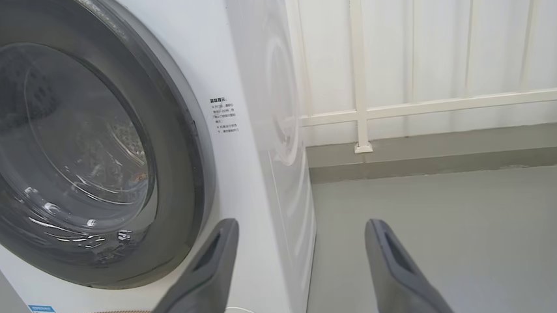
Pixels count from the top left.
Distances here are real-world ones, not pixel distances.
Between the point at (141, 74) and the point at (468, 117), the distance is 1265 millimeters.
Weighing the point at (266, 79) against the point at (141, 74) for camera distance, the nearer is the point at (141, 74).
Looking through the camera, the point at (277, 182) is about 503 millimeters away.
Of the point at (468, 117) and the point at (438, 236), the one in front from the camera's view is the point at (438, 236).
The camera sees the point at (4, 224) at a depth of 515 millimeters.
